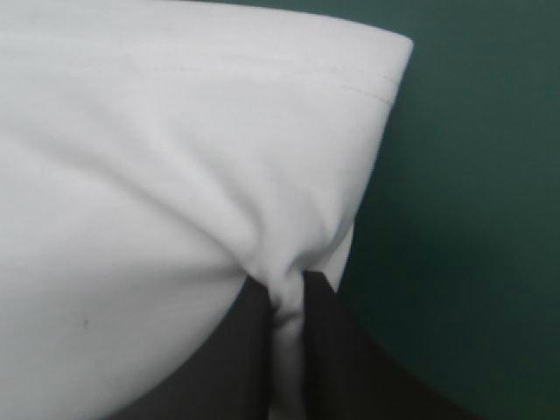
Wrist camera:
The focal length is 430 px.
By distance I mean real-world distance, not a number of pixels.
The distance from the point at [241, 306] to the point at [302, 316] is 2.1cm.
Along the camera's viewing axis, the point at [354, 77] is 14.3cm out.
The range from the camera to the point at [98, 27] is 15.1cm.
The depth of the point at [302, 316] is 11.1cm.
